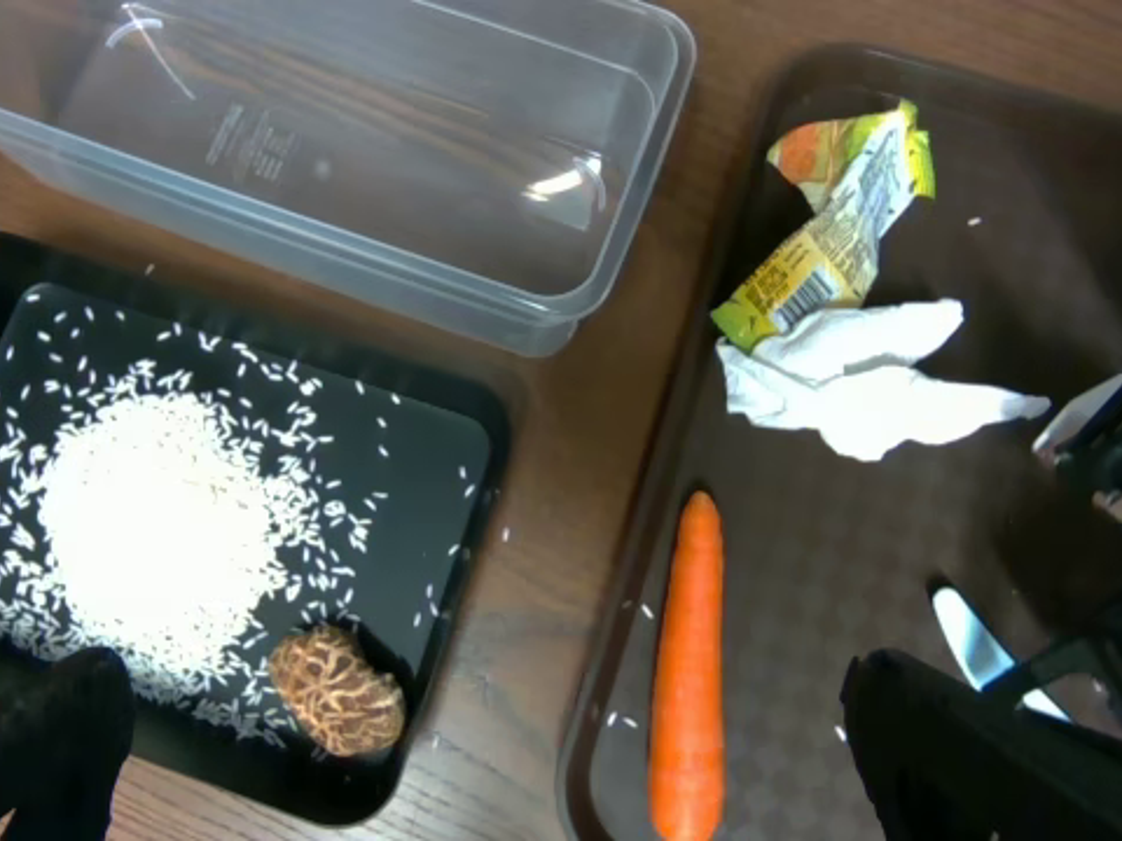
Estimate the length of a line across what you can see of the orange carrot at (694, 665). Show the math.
True size ~ 2.6 cm
Edge pixels: (658, 665), (721, 665)
Size in pixels = 721 - 658 = 63 px
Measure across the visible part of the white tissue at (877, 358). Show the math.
True size ~ 5.9 cm
Edge pixels: (866, 310), (897, 442)
Size in pixels = sqrt((897 - 866)**2 + (442 - 310)**2) = 136 px
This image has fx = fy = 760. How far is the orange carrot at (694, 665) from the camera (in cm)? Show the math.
Depth = focal length * true size / size in pixels = 760 * 2.6 / 63 = 31.4 cm
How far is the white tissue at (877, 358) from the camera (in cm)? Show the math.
Depth = focal length * true size / size in pixels = 760 * 5.9 / 136 = 33.0 cm
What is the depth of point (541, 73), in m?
0.344
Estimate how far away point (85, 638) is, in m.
0.344
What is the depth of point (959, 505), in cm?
34.4
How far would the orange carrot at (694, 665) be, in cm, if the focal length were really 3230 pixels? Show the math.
Depth = focal length * true size / size in pixels = 3230 * 2.6 / 63 = 133.3 cm
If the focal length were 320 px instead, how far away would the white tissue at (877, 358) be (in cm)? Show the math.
Depth = focal length * true size / size in pixels = 320 * 5.9 / 136 = 13.9 cm
